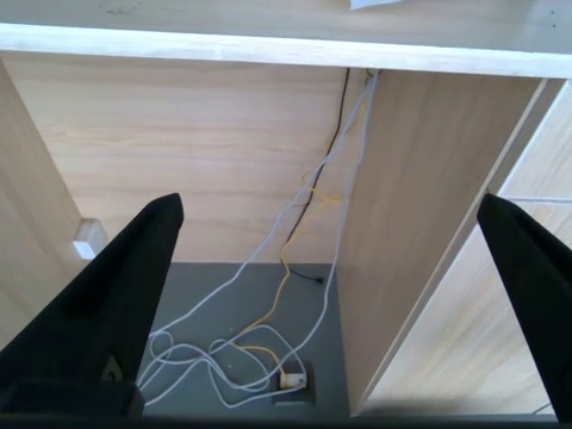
### Work out how far the point at (399, 393) is from the camera's viewpoint.
795 mm

### Which is further into the scene, the point at (159, 140) or the point at (571, 33)?
The point at (159, 140)

### Which is farther out, the point at (283, 331) or the point at (406, 153)?
The point at (283, 331)

